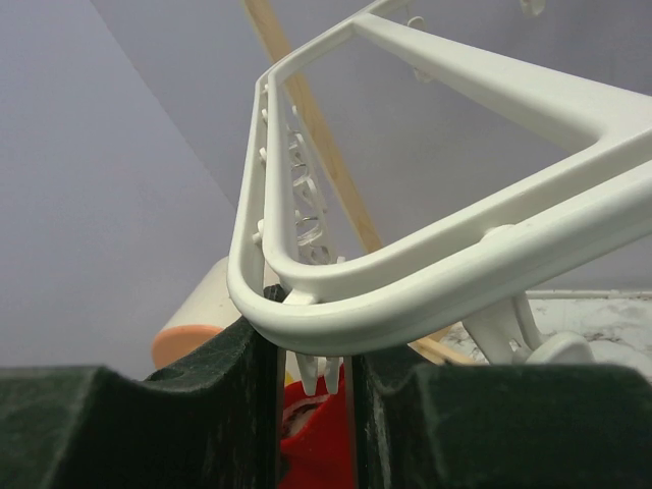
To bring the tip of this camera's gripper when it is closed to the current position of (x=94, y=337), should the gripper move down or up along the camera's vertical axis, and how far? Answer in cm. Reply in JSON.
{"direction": "down", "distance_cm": 11.7}

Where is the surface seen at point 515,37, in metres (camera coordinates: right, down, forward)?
(0.201, -0.226, 0.424)

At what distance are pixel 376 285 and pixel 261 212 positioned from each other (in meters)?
0.064

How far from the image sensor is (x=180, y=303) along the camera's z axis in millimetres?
717

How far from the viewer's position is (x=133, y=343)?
0.643 metres

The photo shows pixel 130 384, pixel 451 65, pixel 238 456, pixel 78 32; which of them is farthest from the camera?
pixel 78 32

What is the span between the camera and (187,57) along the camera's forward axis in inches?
24.90

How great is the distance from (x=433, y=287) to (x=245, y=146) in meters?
0.675

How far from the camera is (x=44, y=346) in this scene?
547mm

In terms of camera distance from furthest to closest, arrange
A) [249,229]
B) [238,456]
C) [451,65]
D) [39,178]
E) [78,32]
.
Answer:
[78,32], [39,178], [451,65], [249,229], [238,456]

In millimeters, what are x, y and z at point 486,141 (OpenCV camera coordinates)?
(203, -137, 513)

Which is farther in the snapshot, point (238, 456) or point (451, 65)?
point (451, 65)

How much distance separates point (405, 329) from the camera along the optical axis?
0.083m

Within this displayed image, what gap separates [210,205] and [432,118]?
464 mm

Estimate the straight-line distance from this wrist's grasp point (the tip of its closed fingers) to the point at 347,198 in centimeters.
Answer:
34.8

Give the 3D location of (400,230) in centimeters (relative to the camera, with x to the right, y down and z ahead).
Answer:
(12.1, -2.8, 67.6)

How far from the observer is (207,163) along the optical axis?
77.8 cm

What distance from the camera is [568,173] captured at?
0.265 ft

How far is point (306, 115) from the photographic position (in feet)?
1.433

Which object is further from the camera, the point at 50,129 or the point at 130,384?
the point at 50,129

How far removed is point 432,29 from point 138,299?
0.584 m

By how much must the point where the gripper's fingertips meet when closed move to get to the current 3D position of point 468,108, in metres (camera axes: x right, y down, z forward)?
(0.178, -0.192, 0.343)

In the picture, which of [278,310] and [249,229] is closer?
[278,310]

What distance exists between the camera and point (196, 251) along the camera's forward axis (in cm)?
75.3

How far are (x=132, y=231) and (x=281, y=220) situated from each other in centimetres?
62.2

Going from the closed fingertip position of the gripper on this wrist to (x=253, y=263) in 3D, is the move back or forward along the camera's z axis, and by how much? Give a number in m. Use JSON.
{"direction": "back", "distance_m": 0.036}

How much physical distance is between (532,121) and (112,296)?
65.9 cm
